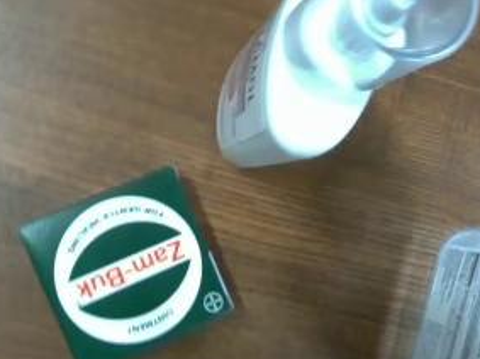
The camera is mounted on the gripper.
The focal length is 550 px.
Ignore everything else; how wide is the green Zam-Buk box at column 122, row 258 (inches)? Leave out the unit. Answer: 2.4
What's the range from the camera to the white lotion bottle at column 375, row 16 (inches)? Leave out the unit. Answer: 4.7
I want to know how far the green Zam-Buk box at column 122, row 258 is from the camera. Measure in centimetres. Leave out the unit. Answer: 21.0
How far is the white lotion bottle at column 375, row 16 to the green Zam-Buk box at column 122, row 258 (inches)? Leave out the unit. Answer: 5.3
